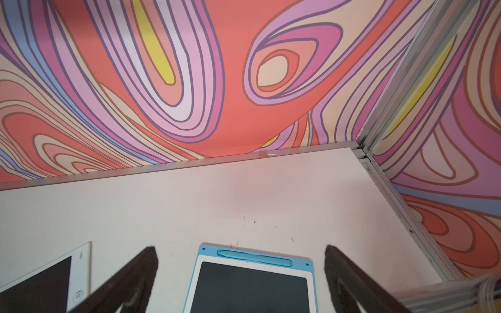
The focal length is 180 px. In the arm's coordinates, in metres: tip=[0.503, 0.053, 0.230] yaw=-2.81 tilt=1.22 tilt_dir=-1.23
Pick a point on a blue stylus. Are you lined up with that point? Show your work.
Blue stylus: pixel (255, 257)
Where the gripper would land if lowered straight down: (250, 306)
Offset right in the picture ≈ 0.007 m
Offset up in the picture ≈ 0.061 m
Picture right, in the arm's axes = (cos(yaw), sin(yaw)) = (cos(-2.81), sin(-2.81)) = (-0.946, -0.326)
Picture up, in the arm's axes = (-sin(yaw), cos(yaw)) = (0.326, -0.946)
Move = offset right × picture right + offset up × picture up = 0.007 × (-0.946, -0.326) + 0.061 × (0.326, -0.946) = (0.013, -0.060) m
Goal = tip + move = (0.503, 0.053) + (0.013, -0.060) = (0.516, -0.007) m
Distance to move = √(0.013² + (-0.060)²) = 0.061 m
Lined up (within 0.02 m)? 0.061 ≥ 0.02, so no
